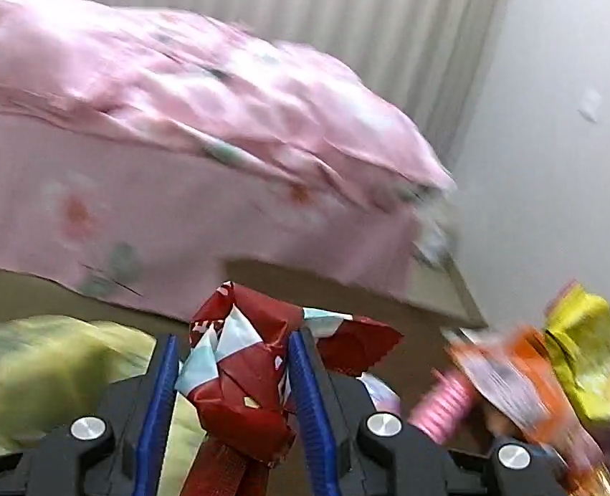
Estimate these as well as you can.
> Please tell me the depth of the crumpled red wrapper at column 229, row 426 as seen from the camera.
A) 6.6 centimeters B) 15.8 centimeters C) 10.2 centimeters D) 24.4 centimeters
C
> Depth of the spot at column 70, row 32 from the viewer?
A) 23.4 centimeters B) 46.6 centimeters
B
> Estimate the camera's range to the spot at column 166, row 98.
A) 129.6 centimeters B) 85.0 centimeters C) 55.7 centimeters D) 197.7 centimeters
C
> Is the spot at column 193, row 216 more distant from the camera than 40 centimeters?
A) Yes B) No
A
